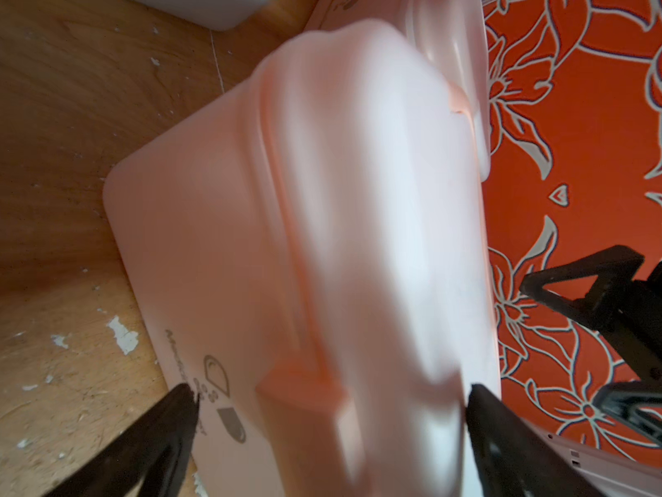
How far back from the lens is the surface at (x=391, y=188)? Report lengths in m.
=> 0.06 m
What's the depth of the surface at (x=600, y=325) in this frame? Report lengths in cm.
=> 22 cm
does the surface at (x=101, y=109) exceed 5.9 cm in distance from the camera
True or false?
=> True
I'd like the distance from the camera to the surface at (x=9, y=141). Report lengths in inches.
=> 5 in
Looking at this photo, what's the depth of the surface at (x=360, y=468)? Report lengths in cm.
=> 7 cm
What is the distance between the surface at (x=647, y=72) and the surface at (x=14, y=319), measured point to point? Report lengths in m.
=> 0.86 m
